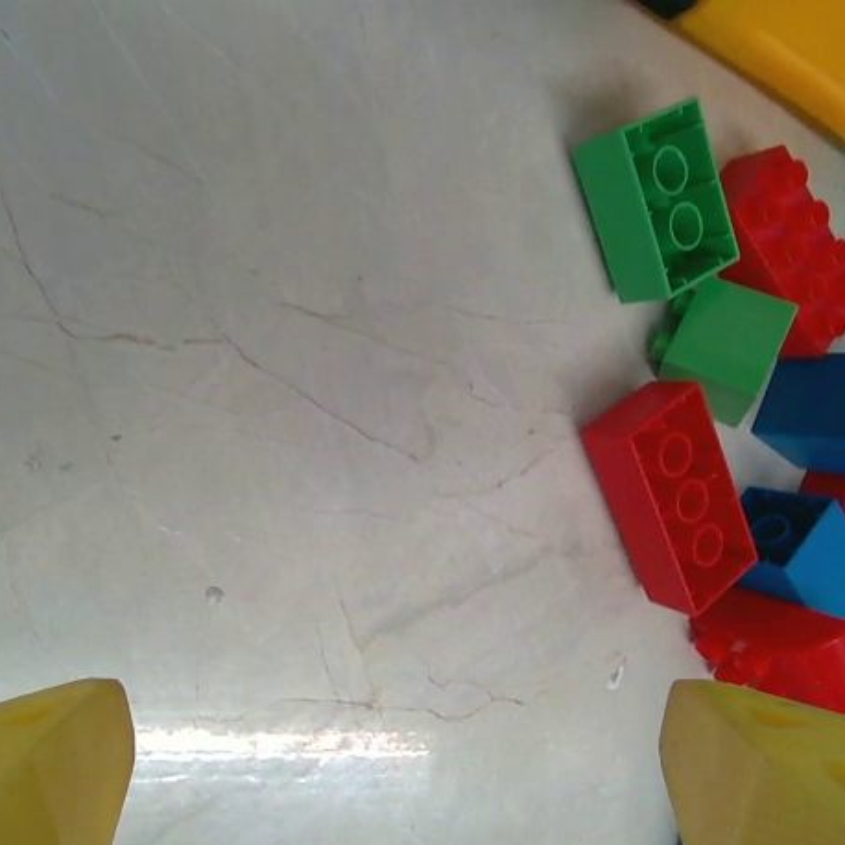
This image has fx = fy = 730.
Left/right offset of the blue brick at (x=814, y=563) with respect to the end effector? -> Right 5.2 inches
how do i move the hand so it points straight at the green brick at (x=650, y=183), left/right and up/down -> Right 2.8 inches, then up 2.0 inches
Which way is the blue lego at (x=838, y=414), left or right of the gripper jaws? -> Right
Would the hand remain short of the blue brick at (x=814, y=563) following a 2 inches forward move along its axis? (yes/no) -> Yes
